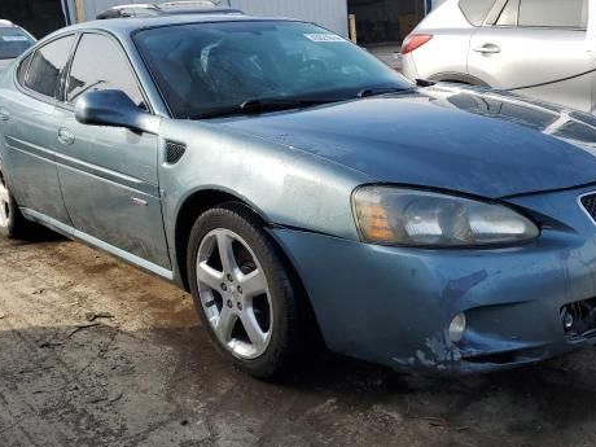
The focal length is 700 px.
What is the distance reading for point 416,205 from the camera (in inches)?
88.2

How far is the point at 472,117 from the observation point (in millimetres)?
2874

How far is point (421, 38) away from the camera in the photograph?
5.83m

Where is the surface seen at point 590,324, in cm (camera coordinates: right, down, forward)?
(97, 33, 231)

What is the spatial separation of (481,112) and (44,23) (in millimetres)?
32906

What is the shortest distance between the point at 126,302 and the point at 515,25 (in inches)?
140

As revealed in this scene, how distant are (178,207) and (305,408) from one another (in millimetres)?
960

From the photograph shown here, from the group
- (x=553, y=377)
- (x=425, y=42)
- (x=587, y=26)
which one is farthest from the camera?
(x=425, y=42)

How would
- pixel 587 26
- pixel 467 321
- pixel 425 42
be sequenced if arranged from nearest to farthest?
1. pixel 467 321
2. pixel 587 26
3. pixel 425 42

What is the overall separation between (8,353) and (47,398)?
1.79ft

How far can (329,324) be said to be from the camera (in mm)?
2416

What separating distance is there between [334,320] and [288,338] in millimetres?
221

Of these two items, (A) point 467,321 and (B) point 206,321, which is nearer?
(A) point 467,321

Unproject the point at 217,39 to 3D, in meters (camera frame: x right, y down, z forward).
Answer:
(-0.40, -0.91, 3.45)

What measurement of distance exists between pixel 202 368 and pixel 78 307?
3.49ft

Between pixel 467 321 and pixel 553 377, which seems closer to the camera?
pixel 467 321

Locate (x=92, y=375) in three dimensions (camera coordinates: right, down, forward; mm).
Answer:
(-853, 629, 2966)

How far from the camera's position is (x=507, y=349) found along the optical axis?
2199 mm

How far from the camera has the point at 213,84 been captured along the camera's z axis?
3.19m

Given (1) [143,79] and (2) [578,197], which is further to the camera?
(1) [143,79]

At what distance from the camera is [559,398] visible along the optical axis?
2495 mm

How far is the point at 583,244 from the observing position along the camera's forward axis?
7.36 ft

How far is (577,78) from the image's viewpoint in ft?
15.9
